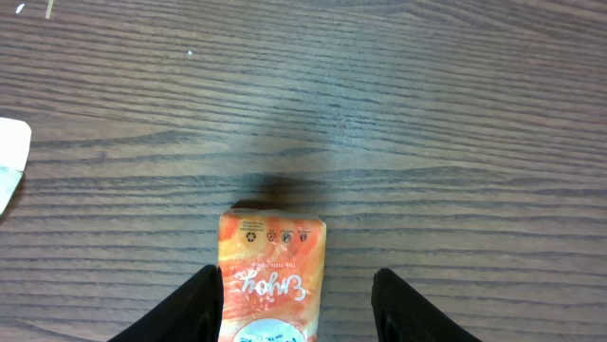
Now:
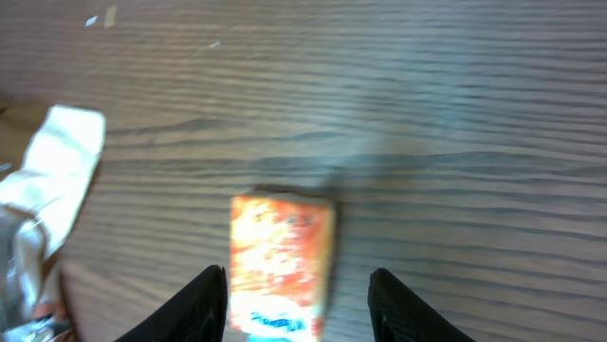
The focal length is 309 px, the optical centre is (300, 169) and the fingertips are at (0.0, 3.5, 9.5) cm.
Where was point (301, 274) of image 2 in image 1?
[296, 291]
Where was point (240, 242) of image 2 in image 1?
[229, 264]
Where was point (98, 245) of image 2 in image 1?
[14, 286]
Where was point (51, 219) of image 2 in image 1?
out of view
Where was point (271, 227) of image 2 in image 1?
[265, 245]
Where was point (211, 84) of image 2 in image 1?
[182, 93]
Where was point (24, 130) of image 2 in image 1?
out of view
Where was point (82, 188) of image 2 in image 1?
out of view
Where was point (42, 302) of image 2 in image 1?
out of view
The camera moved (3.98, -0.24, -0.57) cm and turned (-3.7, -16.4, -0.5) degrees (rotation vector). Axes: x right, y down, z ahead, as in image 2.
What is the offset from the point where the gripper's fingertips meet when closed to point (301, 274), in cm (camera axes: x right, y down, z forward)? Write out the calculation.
Same point in image 1: (296, 291)
Lens distortion: small
Corrected for the turn = (296, 291) rotated by (3.7, 16.4, 0.5) degrees = (385, 273)
Disparity in x = 385 - 301 = 84 px
Pixels from centre = 385 - 300 = 85 px
Depth = (focal length * move right - pixels from centre * move ahead) / disparity = (309 * 3.98 - 85 * (-0.57)) / 84 = (1229.82 - (-48.45)) / 84 = 1278.27 / 84 = 15.2 cm
Right of the camera = (x - centre x) * depth / focal length = (301 - 300) * 15.2 / 309 = 0.0 cm
Down from the camera = (y - centre y) * depth / focal length = (274 - 169) * 15.2 / 309 = 5.2 cm
Offset = (right, down, depth) - fingertips = (0.0, 5.2, 15.2) - (0.0, 3.5, 9.5) = (0.0, 1.7, 5.7) cm
Is that point where the fingertips would close? no
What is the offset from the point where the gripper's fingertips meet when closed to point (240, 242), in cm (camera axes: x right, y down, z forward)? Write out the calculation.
Same point in image 1: (229, 264)
Lens distortion: small
Corrected for the turn = (229, 264) rotated by (3.7, 16.4, 0.5) degrees = (318, 240)
Disparity in x = 318 - 240 = 78 px
Pixels from centre = 318 - 300 = 18 px
Depth = (focal length * move right - pixels from centre * move ahead) / disparity = (309 * 3.98 - 18 * (-0.57)) / 78 = (1229.82 - (-10.26)) / 78 = 1240.08 / 78 = 15.9 cm
Right of the camera = (x - centre x) * depth / focal length = (240 - 300) * 15.9 / 309 = -3.1 cm
Down from the camera = (y - centre y) * depth / focal length = (242 - 169) * 15.9 / 309 = 3.8 cm
Offset = (right, down, depth) - fingertips = (-3.1, 3.8, 15.9) - (0.0, 3.5, 9.5) = (-3.1, 0.3, 6.4) cm
Is that point where the fingertips would close? no
